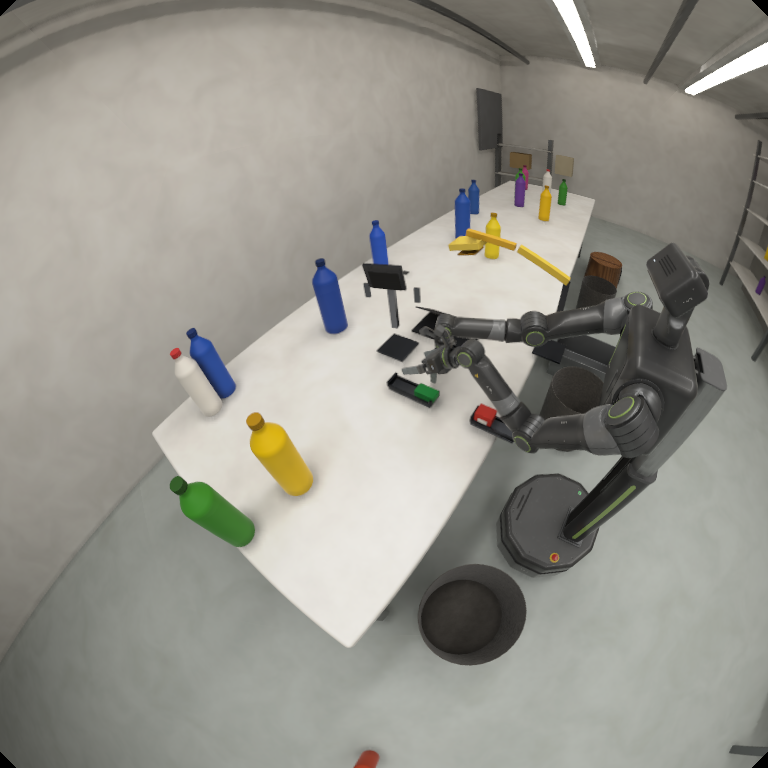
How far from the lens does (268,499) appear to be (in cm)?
93.4

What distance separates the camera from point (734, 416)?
1.623 meters

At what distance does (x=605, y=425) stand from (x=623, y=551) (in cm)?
147.8

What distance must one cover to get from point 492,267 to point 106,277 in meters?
2.371

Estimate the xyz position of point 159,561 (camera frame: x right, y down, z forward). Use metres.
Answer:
(-1.487, 1.176, 1.526)

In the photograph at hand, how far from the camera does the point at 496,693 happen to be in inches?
37.03

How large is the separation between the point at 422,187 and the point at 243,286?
8.907 feet

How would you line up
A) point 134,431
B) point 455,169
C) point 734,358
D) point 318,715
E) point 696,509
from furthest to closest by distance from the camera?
point 455,169 → point 734,358 → point 134,431 → point 696,509 → point 318,715

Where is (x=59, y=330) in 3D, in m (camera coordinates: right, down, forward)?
(-1.920, -0.317, 1.178)

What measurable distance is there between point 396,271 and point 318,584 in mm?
975

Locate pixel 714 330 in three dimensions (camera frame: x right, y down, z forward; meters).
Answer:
(4.032, -0.653, 2.372)

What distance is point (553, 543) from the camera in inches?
47.92

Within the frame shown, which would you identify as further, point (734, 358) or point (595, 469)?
point (734, 358)

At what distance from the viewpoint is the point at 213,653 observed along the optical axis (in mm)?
1145

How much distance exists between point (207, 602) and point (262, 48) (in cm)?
371.9

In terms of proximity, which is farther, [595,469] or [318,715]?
[595,469]

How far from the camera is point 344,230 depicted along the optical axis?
2.868 m

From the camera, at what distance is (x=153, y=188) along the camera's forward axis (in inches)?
53.00

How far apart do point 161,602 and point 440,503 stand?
191.9 cm

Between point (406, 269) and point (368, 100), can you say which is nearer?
point (406, 269)

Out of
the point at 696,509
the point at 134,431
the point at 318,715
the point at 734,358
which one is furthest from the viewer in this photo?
the point at 734,358

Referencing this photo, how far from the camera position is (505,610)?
3.855 feet

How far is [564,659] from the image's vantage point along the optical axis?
0.981 metres
